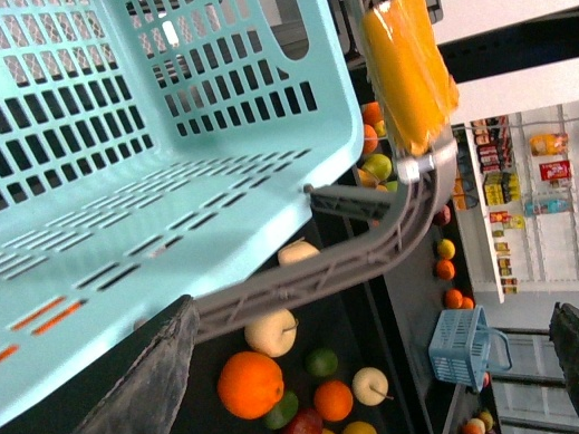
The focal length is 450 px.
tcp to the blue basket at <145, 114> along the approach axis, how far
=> Around 0.325 m to go.
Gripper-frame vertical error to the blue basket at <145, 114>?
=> Shift 0.052 m down.
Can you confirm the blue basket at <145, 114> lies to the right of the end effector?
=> Nope.
